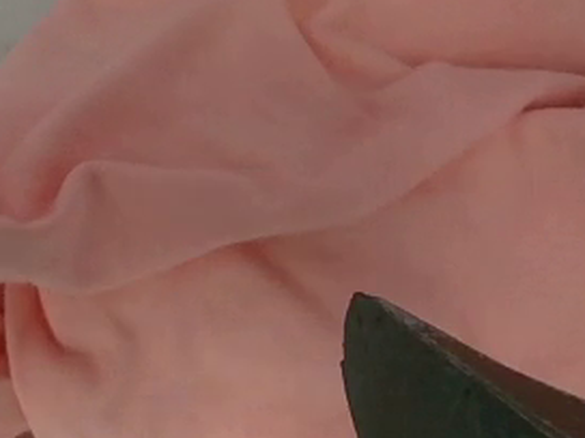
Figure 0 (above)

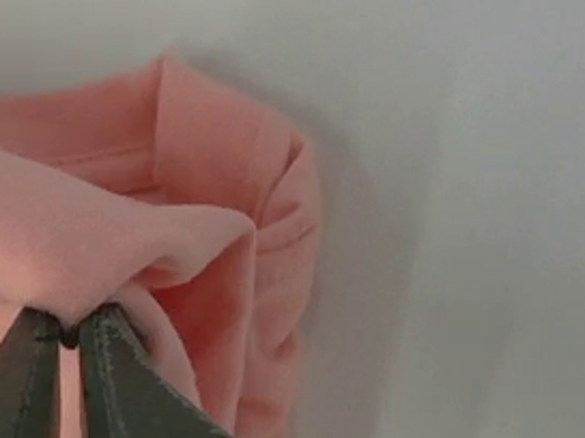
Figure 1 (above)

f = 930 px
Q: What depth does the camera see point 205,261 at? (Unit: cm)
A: The picture puts point 205,261 at a depth of 16.7 centimetres.
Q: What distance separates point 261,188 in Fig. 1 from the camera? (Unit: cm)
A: The distance from the camera to point 261,188 in Fig. 1 is 19.9 centimetres.
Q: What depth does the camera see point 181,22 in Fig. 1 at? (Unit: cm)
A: By my estimate, point 181,22 in Fig. 1 is 21.6 centimetres from the camera.
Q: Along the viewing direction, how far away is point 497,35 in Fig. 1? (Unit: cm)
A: The depth of point 497,35 in Fig. 1 is 19.9 centimetres.
